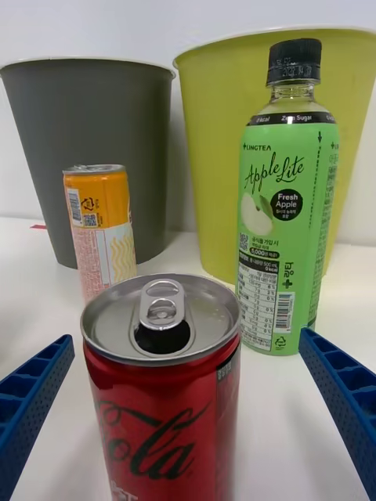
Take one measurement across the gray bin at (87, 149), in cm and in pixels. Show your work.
Physical size ~ 16.6 cm
Edge pixels: (27, 163), (167, 163)
Size in the image = 167 - 27 = 140 px
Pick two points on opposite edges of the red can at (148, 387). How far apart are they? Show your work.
Physical size ~ 4.7 cm
Edge pixels: (91, 387), (238, 387)
Size in the image = 238 - 91 = 147 px
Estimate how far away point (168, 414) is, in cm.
8.4
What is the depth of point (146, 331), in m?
0.094
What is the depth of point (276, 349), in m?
0.228
